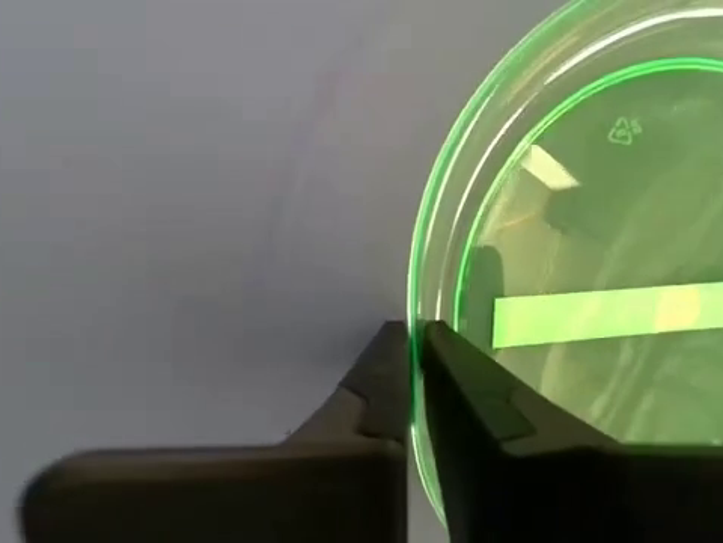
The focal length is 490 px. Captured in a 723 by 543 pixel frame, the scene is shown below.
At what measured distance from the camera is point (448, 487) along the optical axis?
8.4cm

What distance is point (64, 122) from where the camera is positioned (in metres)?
0.089

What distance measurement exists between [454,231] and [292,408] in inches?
2.09

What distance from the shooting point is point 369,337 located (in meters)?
0.110

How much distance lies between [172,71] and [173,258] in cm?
3.6

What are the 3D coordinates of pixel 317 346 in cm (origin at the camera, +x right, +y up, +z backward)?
(-1.0, -1.6, -10.7)

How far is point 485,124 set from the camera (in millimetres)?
111

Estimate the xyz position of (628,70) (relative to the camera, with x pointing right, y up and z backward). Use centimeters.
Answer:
(6.3, 4.7, -11.6)

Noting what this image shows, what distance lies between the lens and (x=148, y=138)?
9.3cm

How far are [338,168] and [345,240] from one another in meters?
0.015

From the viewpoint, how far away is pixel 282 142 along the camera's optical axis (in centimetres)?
10.0

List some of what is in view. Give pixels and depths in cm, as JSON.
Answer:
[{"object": "green plate", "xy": [634, 285], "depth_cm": 12.2}]

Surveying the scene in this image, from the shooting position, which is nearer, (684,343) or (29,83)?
(29,83)

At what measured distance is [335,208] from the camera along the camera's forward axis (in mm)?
104

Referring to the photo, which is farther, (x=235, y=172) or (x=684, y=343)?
(x=684, y=343)

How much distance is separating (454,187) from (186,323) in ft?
0.211

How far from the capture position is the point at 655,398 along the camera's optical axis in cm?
12.9
